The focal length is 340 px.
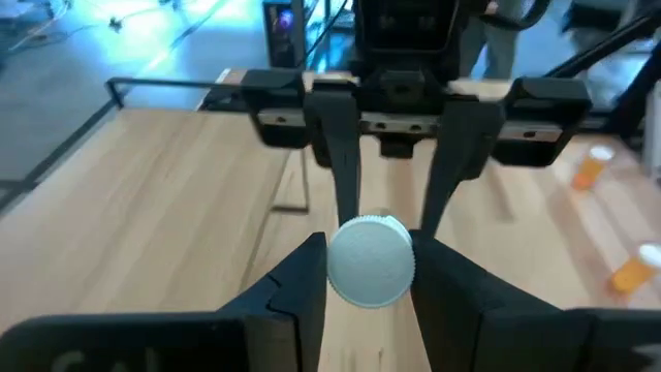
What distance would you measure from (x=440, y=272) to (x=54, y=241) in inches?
10.67

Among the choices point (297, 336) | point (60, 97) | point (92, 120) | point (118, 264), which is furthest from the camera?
point (60, 97)

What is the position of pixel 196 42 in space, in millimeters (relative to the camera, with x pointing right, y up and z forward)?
(-1180, 1259, 2859)

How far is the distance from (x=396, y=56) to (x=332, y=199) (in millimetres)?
306

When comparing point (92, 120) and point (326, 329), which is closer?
point (326, 329)

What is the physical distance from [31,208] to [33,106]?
2625mm

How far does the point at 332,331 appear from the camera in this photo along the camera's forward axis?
0.338m

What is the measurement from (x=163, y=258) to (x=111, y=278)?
3.2cm

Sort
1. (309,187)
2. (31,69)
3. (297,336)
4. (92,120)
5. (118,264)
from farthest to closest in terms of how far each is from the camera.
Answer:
(31,69), (92,120), (309,187), (118,264), (297,336)

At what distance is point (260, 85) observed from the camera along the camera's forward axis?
19.2 centimetres

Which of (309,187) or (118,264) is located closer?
(118,264)

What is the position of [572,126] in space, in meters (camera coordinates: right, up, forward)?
(0.129, 0.034, 0.178)

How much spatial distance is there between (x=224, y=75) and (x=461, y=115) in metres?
0.665

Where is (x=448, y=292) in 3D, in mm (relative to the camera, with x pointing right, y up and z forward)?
(25, -22, 71)

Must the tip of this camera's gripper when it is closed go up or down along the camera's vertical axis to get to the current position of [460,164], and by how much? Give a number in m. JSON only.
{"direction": "up", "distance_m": 0.031}

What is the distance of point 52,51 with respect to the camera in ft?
9.024

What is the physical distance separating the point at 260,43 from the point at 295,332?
3.114m

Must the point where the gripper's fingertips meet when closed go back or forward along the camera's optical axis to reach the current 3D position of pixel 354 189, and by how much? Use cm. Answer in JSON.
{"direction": "forward", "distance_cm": 5.4}

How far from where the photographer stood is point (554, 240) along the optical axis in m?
0.426

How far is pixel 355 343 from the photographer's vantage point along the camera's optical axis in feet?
1.080

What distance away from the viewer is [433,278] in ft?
0.263

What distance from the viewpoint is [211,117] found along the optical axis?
1.148 feet

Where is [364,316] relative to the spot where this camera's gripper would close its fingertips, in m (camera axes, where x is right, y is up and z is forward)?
(0.021, -0.114, 0.240)

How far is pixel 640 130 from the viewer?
550 millimetres

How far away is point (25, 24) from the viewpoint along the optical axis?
2.971m

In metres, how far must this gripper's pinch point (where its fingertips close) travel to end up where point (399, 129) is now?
0.105
